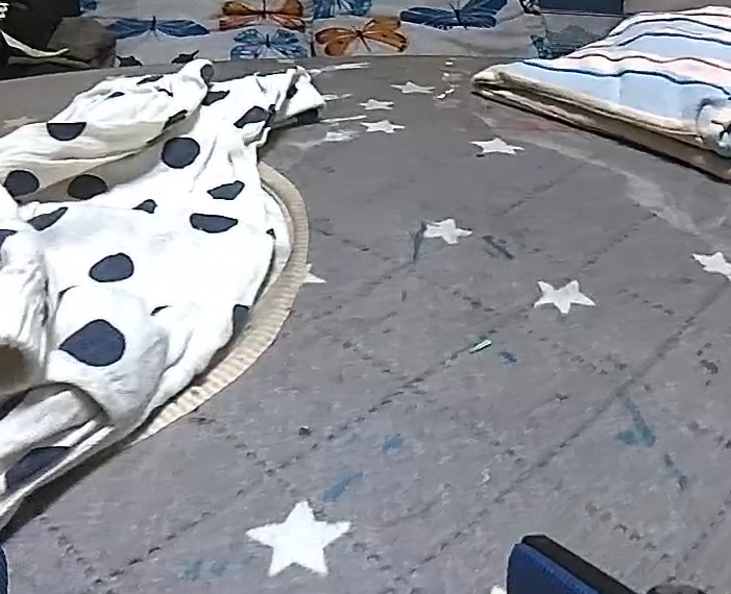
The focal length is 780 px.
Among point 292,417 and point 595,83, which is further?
point 595,83

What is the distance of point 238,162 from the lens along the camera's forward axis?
1.308 feet

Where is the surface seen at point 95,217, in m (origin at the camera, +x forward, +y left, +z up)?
(0.329, 0.118, 0.037)

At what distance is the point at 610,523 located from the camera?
19.7cm

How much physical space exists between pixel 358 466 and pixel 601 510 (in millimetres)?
69

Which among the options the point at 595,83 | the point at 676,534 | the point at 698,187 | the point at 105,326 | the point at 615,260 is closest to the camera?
the point at 676,534

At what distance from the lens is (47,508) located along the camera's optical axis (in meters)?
0.20

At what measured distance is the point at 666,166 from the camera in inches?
16.79

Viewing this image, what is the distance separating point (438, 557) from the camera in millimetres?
187

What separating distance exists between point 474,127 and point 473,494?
0.31 meters

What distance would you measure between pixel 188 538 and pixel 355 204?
211mm

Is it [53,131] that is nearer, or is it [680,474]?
[680,474]

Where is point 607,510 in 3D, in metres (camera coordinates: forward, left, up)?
(0.201, -0.067, -0.057)

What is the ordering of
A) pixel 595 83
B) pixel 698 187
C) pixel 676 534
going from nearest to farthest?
1. pixel 676 534
2. pixel 698 187
3. pixel 595 83

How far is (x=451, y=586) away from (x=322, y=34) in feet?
5.96

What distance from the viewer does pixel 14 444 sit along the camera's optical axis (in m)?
0.19

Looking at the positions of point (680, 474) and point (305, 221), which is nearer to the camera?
point (680, 474)

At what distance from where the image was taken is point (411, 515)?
199 mm

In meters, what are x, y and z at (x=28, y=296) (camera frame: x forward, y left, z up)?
(0.204, 0.094, 0.001)

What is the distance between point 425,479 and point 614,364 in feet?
0.29

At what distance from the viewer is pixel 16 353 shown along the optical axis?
0.20 m

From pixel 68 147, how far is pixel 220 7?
63.06 inches

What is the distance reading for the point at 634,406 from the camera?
0.784ft
